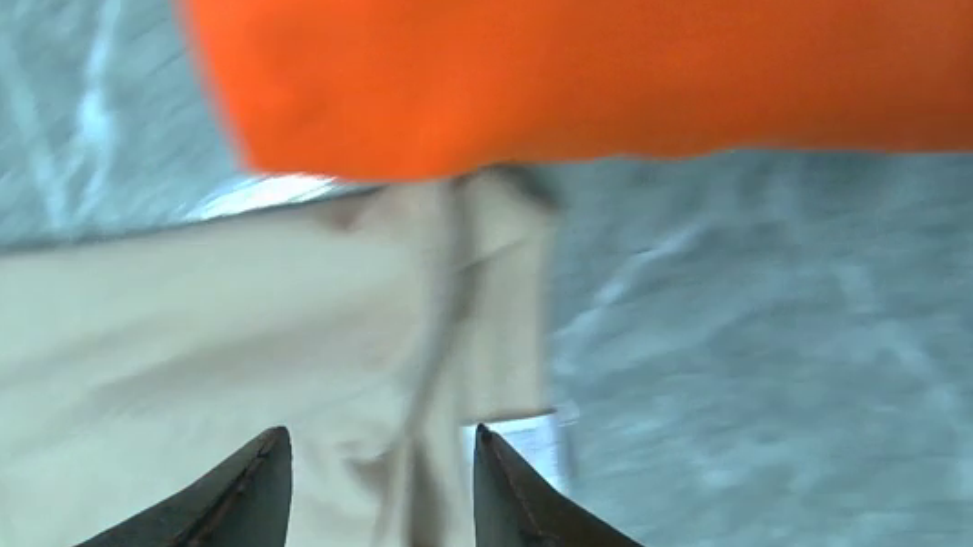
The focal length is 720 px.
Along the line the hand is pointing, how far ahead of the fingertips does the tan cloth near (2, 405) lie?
90mm more.

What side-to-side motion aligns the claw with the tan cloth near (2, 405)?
Approximately 161mm to the left.

